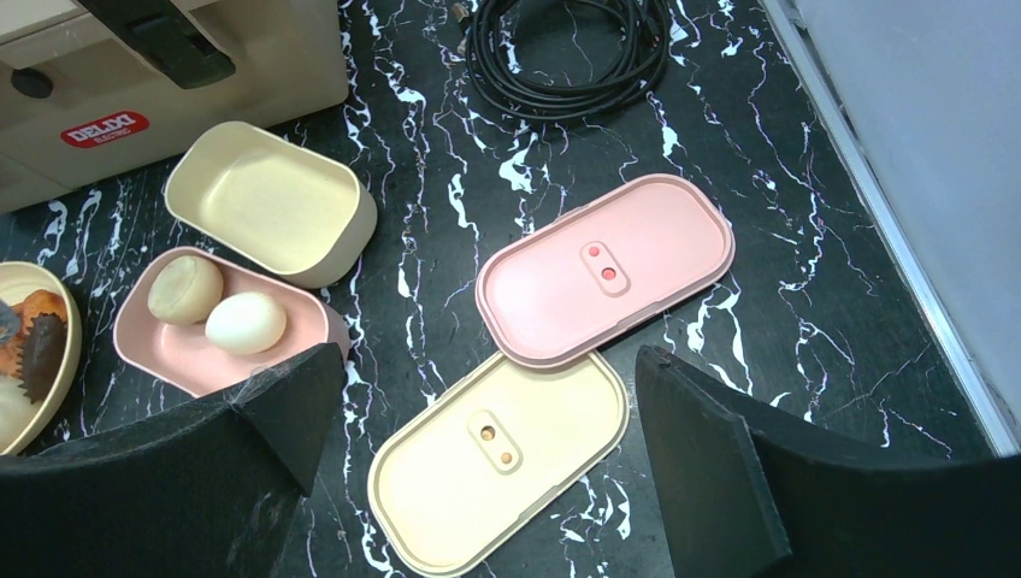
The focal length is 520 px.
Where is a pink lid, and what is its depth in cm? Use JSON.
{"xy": [636, 249], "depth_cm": 38.4}
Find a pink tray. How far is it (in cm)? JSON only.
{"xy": [171, 352], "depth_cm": 43.7}
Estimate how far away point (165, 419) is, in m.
0.090
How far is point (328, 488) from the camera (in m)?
0.378
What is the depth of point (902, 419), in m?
0.319
